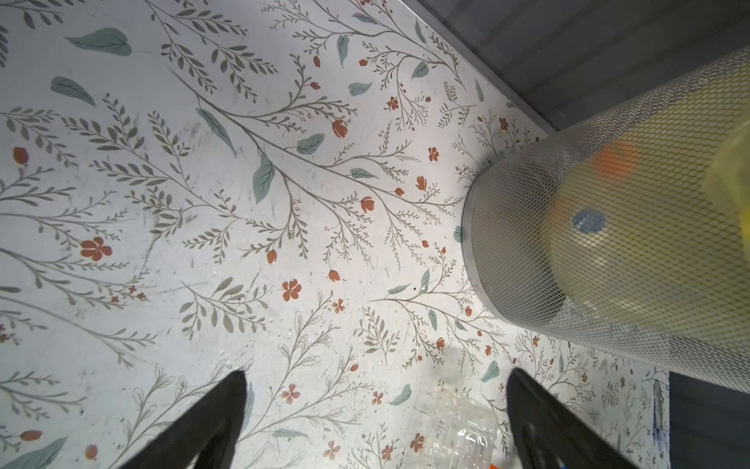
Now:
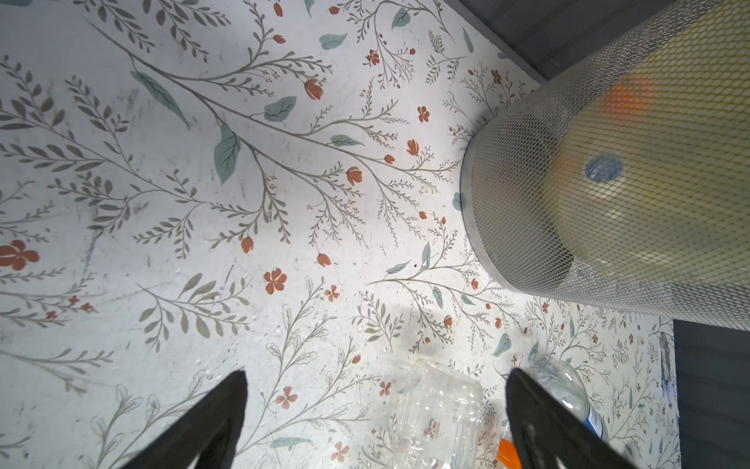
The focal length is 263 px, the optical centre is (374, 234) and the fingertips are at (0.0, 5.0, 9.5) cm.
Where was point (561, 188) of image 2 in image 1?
[552, 233]
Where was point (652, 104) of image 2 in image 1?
[636, 169]
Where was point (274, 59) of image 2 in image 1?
[310, 102]
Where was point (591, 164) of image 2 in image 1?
[577, 216]
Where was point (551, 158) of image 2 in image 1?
[549, 202]
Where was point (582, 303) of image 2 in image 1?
[573, 341]
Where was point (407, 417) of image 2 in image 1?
[395, 427]
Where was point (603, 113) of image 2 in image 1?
[592, 170]
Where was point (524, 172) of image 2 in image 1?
[525, 212]
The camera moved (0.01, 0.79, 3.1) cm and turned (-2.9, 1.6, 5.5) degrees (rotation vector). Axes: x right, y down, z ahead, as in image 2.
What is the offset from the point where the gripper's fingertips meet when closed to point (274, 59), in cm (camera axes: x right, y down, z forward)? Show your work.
In image 1: (310, 102)
Lens distortion: small
Without the rotation = (310, 102) rotated by (2.9, -1.6, -5.5) degrees = (287, 91)
Disparity in y = 91 - 59 = 32 px
Pixels from centre = 91 - 234 = -143 px
Depth = (focal length * move down - pixels from centre * move ahead) / disparity = (263 * 0.79 - (-143) * 3.1) / 32 = (207.77 - (-443.3)) / 32 = 651.07 / 32 = 20.3 cm
Right of the camera ≈ -7.7 cm
Down from the camera ≈ -12.6 cm
Offset = (right, down, depth) - fingertips = (-7.7, -12.6, 20.3) - (0.0, 5.0, 9.5) = (-7.7, -17.6, 10.8) cm
If I closed now, would that point be between the fingertips? no
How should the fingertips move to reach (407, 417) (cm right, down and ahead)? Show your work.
In image 1: (395, 427)
Lens distortion: small
Without the rotation = (395, 427) rotated by (2.9, -1.6, -5.5) degrees = (404, 404)
Disparity in y = 404 - 417 = -13 px
Pixels from centre = 404 - 234 = 170 px
Depth = (focal length * move down - pixels from centre * move ahead) / disparity = (263 * 0.79 - 170 * 3.1) / (-13) = (207.77 - 527) / (-13) = -319.23 / (-13) = 24.6 cm
Right of the camera ≈ 3.0 cm
Down from the camera ≈ 16.1 cm
Offset = (right, down, depth) - fingertips = (3.0, 16.1, 24.6) - (0.0, 5.0, 9.5) = (3.0, 11.1, 15.1) cm
If I closed now, would that point be between the fingertips? no
